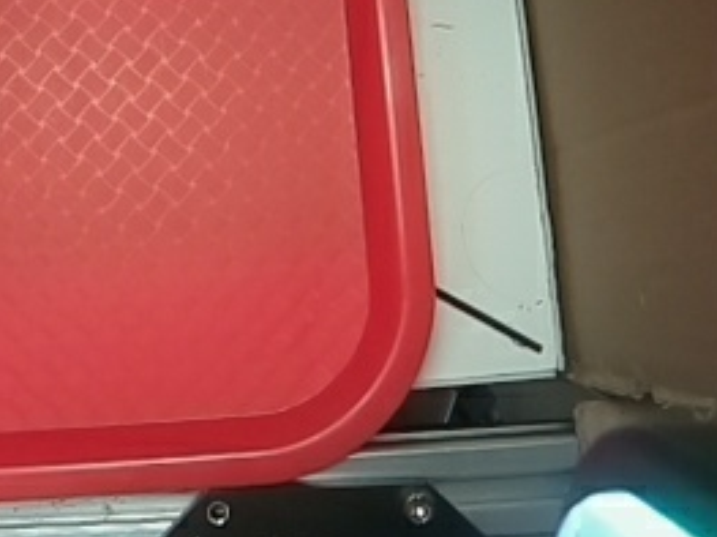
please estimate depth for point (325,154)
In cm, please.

About 28.4cm from the camera.

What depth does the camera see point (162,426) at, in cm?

That's 27.3cm.

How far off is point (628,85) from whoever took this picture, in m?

The camera is 0.246m from point (628,85).

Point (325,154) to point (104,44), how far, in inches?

Looks like 3.1in.

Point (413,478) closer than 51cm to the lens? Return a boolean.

True

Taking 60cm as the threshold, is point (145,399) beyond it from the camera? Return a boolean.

False

